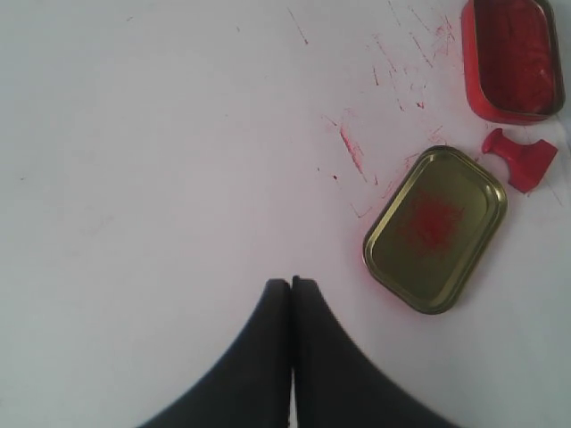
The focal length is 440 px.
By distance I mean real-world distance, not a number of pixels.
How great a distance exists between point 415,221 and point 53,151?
283 mm

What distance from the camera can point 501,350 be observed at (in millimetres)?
338

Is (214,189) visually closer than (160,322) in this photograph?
No

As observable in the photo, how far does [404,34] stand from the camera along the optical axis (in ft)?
1.336

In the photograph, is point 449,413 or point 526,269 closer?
point 449,413

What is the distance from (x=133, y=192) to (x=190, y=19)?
0.159m

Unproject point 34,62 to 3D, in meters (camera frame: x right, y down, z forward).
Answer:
(-0.193, -0.101, 0.342)

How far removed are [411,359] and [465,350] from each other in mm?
44

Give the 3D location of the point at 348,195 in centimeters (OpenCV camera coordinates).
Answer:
(5.2, 0.1, 35.4)

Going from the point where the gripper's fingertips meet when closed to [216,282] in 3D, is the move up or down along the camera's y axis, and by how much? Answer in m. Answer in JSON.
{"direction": "down", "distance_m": 0.032}

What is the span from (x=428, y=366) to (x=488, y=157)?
184 mm

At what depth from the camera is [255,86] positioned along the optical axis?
0.368 meters

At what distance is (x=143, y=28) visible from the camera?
0.366 m

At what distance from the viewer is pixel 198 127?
13.76 inches

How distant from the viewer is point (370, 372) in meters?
0.075

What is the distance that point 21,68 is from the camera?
339 mm

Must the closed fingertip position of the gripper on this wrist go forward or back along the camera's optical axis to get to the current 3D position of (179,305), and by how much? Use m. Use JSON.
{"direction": "forward", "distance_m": 0.190}

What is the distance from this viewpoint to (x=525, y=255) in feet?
1.196

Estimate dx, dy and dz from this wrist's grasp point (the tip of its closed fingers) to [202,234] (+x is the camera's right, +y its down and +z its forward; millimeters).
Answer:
(-63, -2, 207)

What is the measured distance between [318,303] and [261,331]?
0.017m

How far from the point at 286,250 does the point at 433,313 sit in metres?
0.119

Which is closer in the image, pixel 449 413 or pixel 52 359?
pixel 52 359

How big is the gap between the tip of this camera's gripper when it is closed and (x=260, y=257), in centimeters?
21.1

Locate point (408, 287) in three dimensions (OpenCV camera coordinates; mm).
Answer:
(95, 72, 339)

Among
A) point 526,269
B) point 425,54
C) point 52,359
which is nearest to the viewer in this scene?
point 52,359

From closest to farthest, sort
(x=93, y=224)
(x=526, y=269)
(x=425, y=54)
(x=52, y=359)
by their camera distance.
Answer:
(x=52, y=359), (x=93, y=224), (x=526, y=269), (x=425, y=54)

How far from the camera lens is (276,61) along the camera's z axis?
0.379 meters
